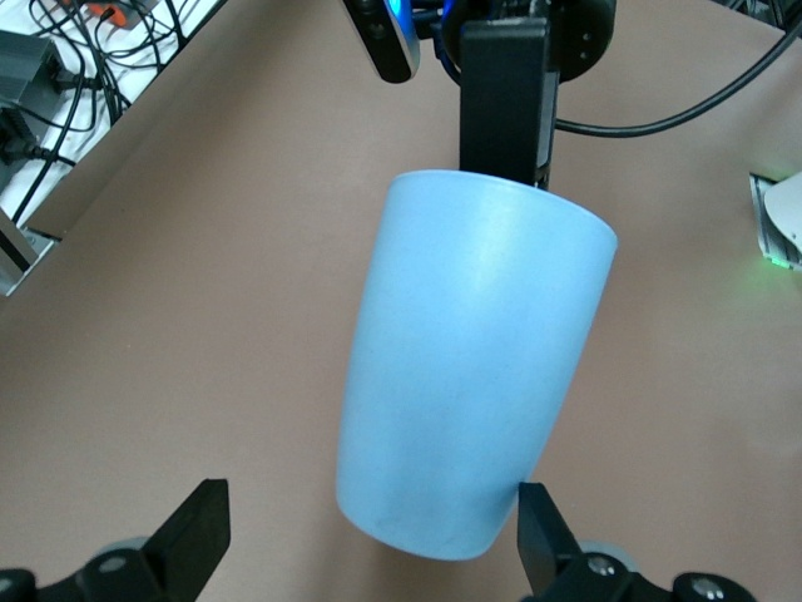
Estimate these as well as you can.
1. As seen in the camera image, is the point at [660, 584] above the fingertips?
no
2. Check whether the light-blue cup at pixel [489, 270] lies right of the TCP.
yes
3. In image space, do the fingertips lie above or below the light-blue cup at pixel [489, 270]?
below
